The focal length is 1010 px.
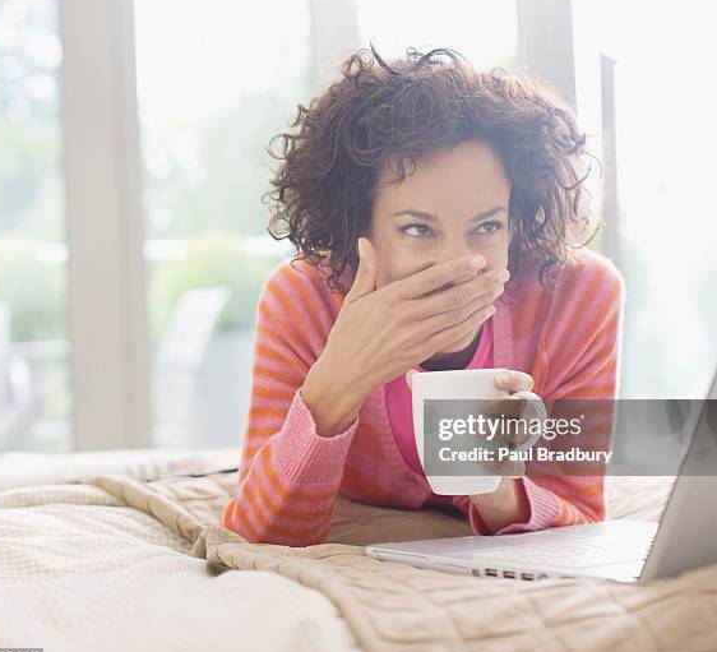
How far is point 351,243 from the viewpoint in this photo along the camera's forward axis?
102 cm

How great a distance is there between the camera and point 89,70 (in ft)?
8.47

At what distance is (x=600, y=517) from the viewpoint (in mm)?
1056

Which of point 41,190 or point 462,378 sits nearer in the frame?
point 462,378

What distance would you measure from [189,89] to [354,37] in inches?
28.3

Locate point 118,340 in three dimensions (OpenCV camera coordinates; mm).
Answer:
(-625, 36, 2624)

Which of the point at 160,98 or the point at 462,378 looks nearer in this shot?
the point at 462,378

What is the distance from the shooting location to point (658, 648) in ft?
1.94

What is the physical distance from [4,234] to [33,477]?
4.95ft

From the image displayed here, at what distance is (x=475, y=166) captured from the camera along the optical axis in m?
0.95

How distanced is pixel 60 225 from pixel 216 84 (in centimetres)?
55

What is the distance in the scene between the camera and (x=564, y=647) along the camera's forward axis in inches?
22.9

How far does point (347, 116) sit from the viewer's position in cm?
100

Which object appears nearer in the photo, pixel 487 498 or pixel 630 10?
pixel 487 498

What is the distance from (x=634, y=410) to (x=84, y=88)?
182 centimetres

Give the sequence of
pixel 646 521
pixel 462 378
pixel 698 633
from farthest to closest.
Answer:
pixel 646 521 > pixel 462 378 > pixel 698 633

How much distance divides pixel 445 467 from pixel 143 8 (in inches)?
80.6

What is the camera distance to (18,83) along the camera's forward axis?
8.64 feet

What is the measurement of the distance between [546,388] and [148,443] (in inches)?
69.5

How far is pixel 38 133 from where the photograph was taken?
2633 mm

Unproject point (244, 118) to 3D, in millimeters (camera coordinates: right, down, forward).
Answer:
(-300, -547, 2653)

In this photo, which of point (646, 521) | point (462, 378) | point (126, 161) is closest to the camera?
point (462, 378)

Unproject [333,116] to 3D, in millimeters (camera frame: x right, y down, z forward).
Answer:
(-25, -210, 1014)
